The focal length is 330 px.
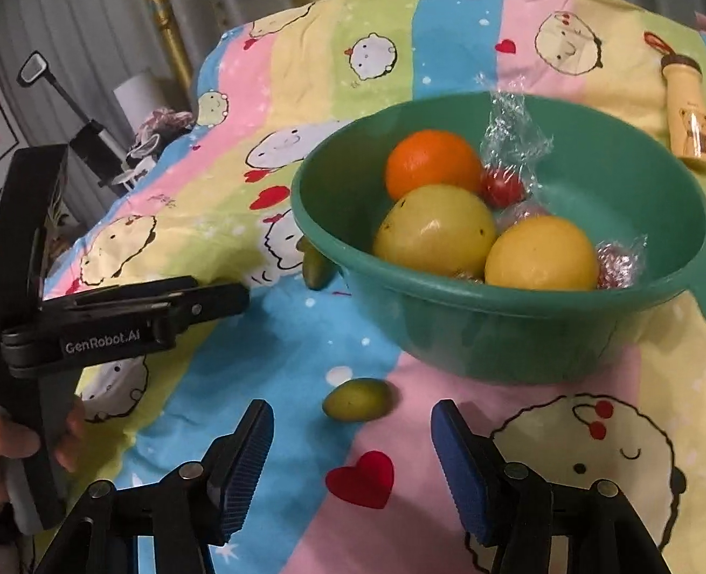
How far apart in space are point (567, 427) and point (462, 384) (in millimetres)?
52

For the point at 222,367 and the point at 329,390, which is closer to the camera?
the point at 329,390

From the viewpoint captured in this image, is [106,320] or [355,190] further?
[355,190]

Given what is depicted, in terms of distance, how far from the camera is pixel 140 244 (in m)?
0.331

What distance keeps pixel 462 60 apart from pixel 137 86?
1.070m

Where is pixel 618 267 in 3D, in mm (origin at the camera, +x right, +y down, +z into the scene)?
(133, -14, 127)

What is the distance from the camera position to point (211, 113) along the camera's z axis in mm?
554

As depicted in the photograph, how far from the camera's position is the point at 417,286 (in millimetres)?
85

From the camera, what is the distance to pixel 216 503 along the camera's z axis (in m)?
0.062

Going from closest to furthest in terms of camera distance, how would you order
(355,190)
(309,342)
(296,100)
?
(309,342)
(355,190)
(296,100)

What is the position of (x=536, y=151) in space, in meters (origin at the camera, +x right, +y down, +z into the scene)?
(0.120, -0.092, 0.183)

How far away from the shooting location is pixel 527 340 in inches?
3.43

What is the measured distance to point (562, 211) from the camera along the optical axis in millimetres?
190

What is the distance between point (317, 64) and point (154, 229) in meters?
0.350

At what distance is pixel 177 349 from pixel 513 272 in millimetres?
204

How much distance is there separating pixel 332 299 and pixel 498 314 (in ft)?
0.404

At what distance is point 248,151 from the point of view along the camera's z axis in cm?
43.3

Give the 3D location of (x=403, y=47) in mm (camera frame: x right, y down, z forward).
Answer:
(71, -344, 380)

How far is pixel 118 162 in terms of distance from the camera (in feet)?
3.500

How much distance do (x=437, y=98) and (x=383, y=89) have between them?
0.896ft

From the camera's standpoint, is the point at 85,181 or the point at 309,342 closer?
the point at 309,342

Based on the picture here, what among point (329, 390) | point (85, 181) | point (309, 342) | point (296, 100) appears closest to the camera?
point (329, 390)

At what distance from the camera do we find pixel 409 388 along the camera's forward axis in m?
0.143
